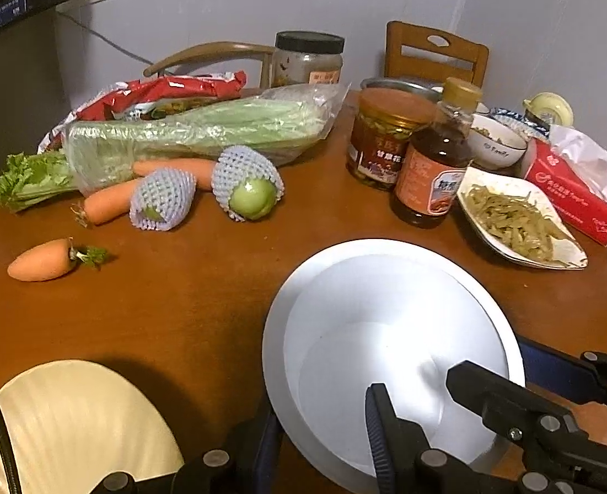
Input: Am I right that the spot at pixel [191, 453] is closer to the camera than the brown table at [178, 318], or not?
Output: Yes.
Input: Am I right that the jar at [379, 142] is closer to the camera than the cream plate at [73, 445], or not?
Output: No.
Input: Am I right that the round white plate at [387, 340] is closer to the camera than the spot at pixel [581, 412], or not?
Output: Yes.
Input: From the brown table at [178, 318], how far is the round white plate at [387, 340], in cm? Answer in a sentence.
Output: The estimated distance from the round white plate at [387, 340] to the brown table at [178, 318] is 15.6 cm.
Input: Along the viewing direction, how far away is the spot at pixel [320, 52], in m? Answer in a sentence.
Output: Relative to the camera, the spot at pixel [320, 52] sits at a depth of 0.393 m.
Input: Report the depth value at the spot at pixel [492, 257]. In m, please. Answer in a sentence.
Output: From the lens, the spot at pixel [492, 257] is about 0.315 m away.
